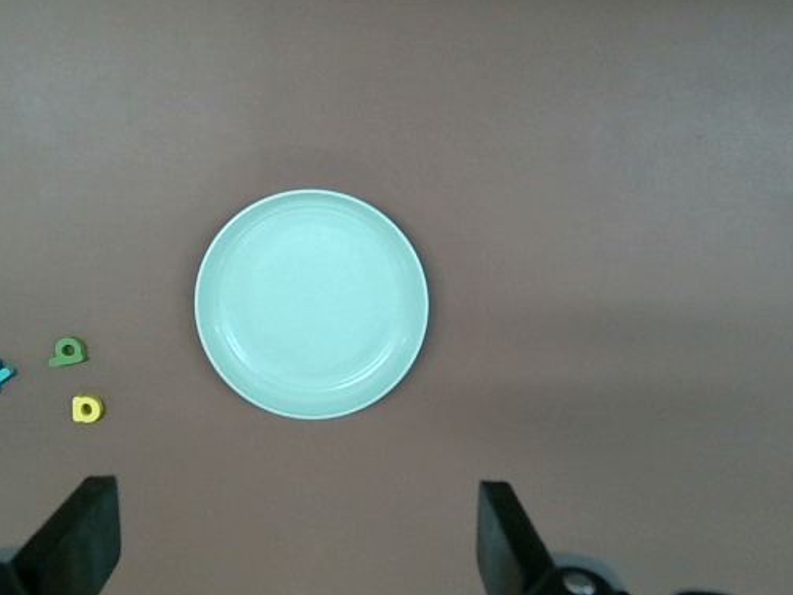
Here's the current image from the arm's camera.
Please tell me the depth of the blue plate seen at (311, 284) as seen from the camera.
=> 0.537 m
